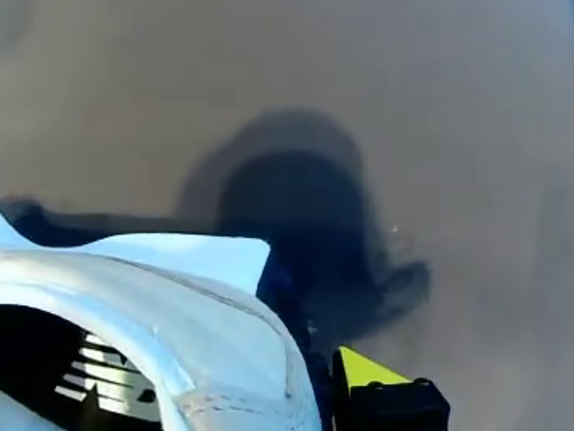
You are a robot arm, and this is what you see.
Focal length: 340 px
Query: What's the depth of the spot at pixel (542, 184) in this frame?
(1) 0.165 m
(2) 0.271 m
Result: 1
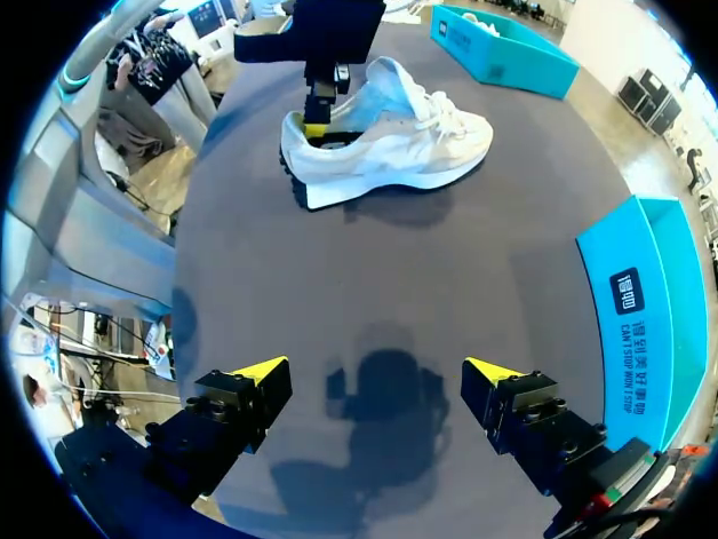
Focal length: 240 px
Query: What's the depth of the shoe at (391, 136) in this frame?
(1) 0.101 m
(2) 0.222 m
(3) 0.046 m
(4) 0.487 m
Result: 2
